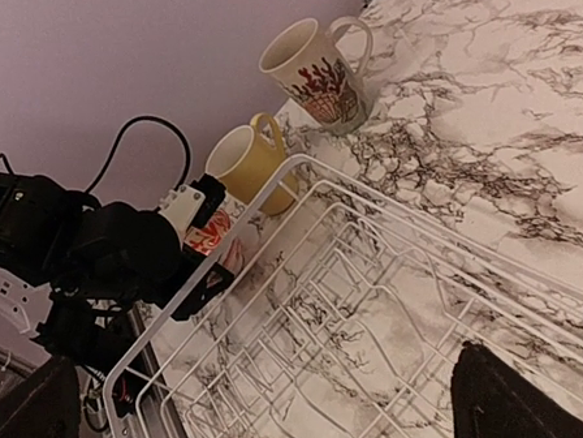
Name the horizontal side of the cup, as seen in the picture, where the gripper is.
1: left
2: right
1
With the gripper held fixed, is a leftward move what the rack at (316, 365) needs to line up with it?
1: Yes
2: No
1
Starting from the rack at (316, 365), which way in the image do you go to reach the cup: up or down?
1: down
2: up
2
